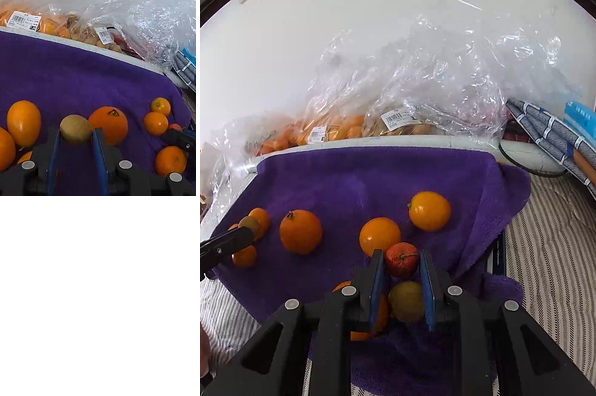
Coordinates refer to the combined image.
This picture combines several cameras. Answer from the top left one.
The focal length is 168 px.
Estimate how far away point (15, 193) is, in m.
0.058
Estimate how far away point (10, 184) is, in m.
0.063
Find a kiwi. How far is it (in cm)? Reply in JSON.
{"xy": [75, 128], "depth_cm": 11.8}
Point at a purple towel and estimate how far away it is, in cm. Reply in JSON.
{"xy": [29, 75], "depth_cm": 20.5}
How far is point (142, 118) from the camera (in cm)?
22.4
